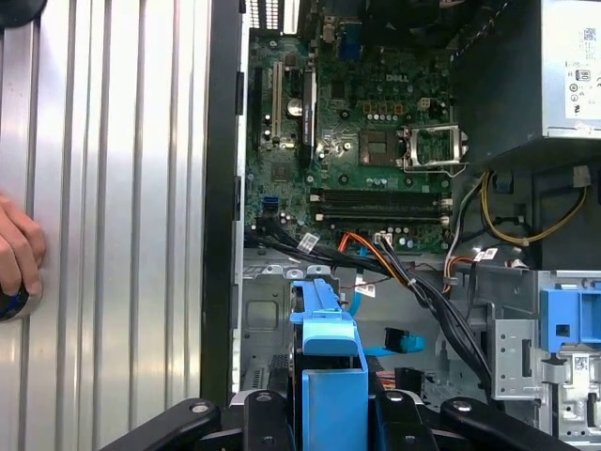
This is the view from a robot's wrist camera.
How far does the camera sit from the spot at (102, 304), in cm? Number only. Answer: 42.0
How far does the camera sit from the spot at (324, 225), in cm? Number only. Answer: 41.5
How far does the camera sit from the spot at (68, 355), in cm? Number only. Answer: 41.5
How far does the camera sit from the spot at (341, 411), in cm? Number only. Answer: 11.2
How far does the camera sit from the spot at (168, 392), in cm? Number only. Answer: 41.9
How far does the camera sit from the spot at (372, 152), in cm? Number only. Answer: 42.4
